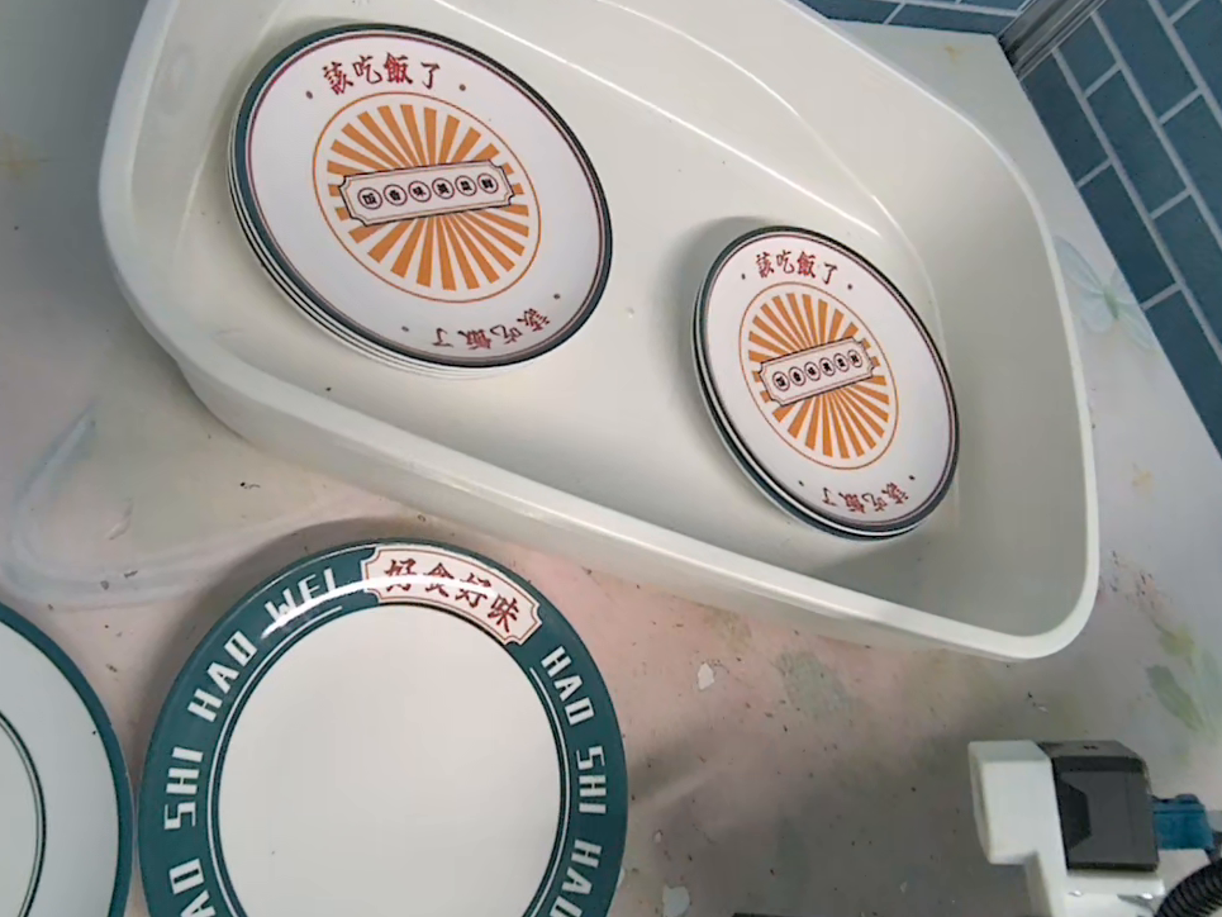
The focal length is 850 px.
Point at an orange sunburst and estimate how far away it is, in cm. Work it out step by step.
Position in the image: (453, 255)
Endpoints: (338, 114), (517, 279)
Size in pixels = sqrt((517 - 338)**2 + (279 - 114)**2) = 243 px
True size ~ 11.1 cm
Distance = focal length * true size / size in pixels = 850 * 11.1 / 243 = 38.8 cm
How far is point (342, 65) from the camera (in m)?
0.410
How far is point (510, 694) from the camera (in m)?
0.358
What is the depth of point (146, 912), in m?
0.283
